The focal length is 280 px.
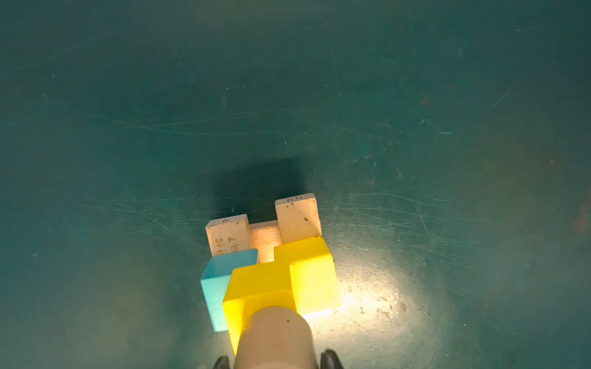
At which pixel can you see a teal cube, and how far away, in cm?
(217, 285), 14.0 cm

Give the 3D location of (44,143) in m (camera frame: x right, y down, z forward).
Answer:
(-0.170, -0.026, 0.175)

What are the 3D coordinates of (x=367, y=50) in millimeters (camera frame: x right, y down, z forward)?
(44, -77, 185)

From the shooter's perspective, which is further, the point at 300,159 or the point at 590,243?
the point at 590,243

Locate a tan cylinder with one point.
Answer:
(275, 367)

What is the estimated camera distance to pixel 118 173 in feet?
0.60

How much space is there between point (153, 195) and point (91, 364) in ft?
0.47

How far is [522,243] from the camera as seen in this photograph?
214 mm

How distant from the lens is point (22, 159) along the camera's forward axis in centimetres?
17.5

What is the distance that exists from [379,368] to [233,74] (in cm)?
23.6

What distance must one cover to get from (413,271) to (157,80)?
0.22 m

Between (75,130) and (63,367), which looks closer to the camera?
(75,130)

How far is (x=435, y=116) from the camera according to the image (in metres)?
0.20

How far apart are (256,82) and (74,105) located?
4.73 inches

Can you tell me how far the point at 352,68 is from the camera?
18.6cm

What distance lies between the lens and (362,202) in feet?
0.66

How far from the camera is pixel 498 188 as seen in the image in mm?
206

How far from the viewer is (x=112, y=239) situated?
7.39 inches
